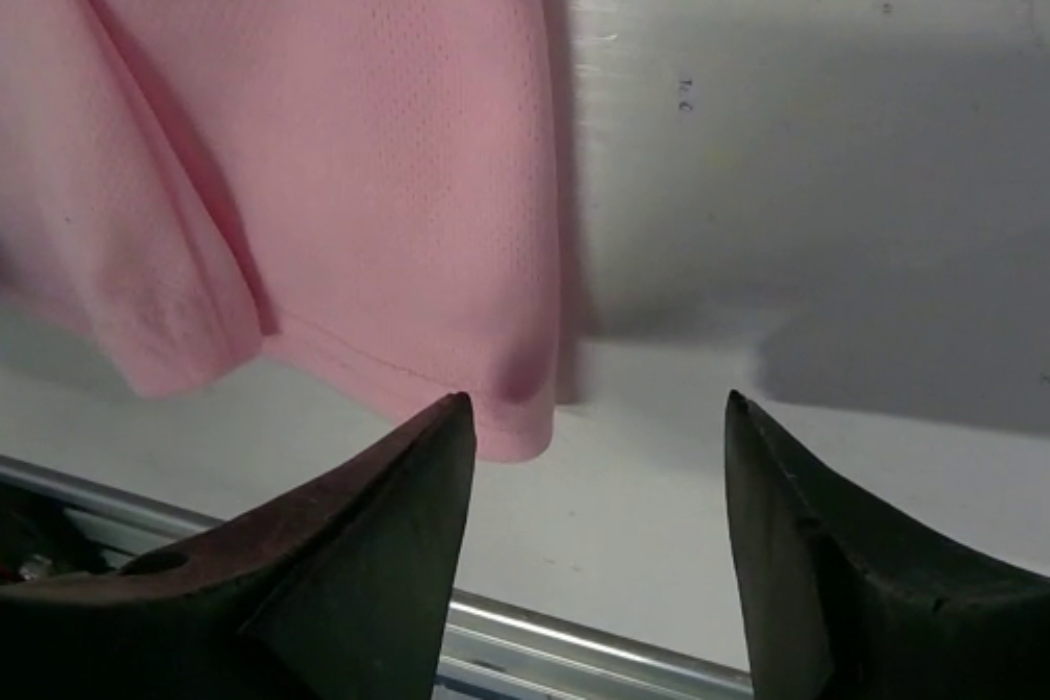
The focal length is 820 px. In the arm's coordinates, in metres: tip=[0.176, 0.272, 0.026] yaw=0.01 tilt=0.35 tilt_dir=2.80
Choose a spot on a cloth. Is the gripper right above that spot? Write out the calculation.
Cloth: at (248, 115)
Spot straight below the gripper: (623, 360)
Gap right in the picture ≈ -0.070 m
Gap up in the picture ≈ 0.042 m
Picture right, in the arm's axes = (cos(yaw), sin(yaw)) = (cos(0.01), sin(0.01)) = (1.000, 0.010)
Picture up, in the arm's axes = (-sin(yaw), cos(yaw)) = (-0.010, 1.000)
Move = gap right × picture right + gap up × picture up = -0.070 × (1.000, 0.010) + 0.042 × (-0.010, 1.000) = (-0.070, 0.041) m
Goal = tip + move = (0.176, 0.272) + (-0.070, 0.041) = (0.106, 0.313) m
Length of the move = √((-0.070)² + 0.041²) = 0.081 m
Lined up (within 0.02 m)? 0.081 ≥ 0.02, so no
